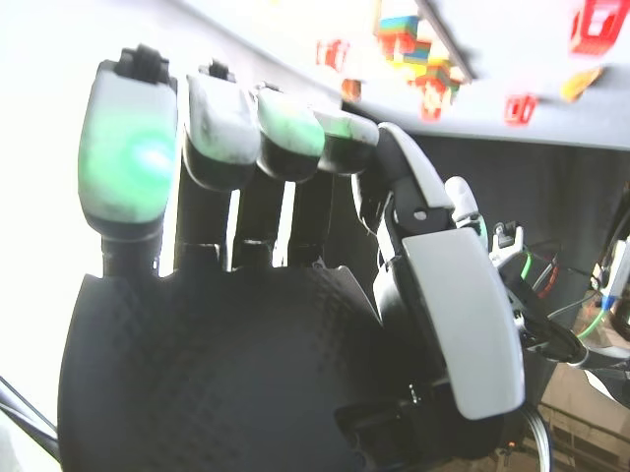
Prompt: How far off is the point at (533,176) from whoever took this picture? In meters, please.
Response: 0.842 m

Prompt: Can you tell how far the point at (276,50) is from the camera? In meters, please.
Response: 0.501 m

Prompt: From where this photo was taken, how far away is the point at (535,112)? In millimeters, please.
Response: 542 mm

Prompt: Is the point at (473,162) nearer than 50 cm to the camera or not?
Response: no

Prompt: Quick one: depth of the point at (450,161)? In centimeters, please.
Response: 87.6 cm

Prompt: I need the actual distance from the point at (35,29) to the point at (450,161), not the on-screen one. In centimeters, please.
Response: 87.9 cm

